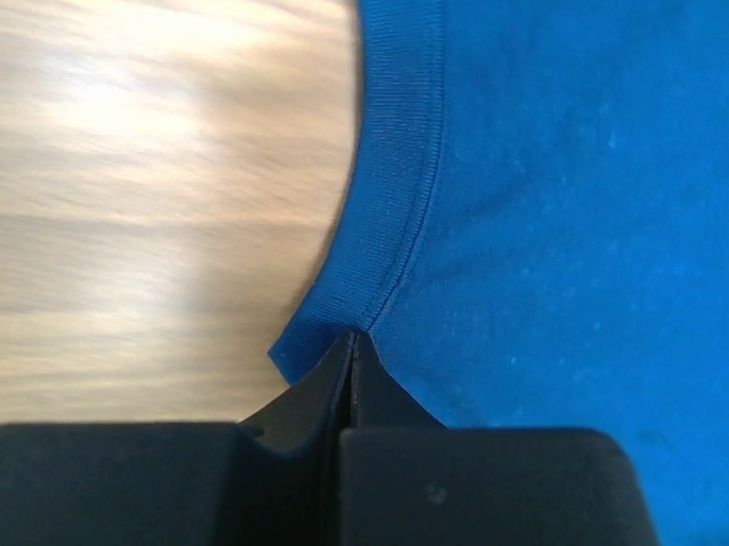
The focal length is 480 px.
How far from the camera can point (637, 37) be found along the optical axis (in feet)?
0.461

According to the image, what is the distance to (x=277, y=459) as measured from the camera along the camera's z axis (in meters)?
0.042

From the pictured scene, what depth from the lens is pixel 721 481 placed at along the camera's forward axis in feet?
0.661

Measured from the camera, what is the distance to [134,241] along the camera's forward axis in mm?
134

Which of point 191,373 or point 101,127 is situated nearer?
point 101,127

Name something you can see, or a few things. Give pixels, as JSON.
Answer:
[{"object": "ribbed collar band", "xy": [401, 165]}]

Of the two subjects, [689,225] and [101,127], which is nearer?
[101,127]

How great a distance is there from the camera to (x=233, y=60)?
0.410 ft

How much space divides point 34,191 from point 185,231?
0.038 m

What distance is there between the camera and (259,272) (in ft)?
0.470

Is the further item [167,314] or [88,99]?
[167,314]

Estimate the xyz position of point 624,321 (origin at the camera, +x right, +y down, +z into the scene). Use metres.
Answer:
(0.094, 0.017, 0.170)

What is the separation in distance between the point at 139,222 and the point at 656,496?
0.226 m

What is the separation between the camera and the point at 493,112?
0.140m

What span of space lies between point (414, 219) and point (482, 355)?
0.180 feet

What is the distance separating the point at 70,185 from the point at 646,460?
227 mm

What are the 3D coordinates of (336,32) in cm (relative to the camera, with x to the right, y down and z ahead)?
(-0.7, -6.4, 12.7)

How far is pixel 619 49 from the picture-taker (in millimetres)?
141
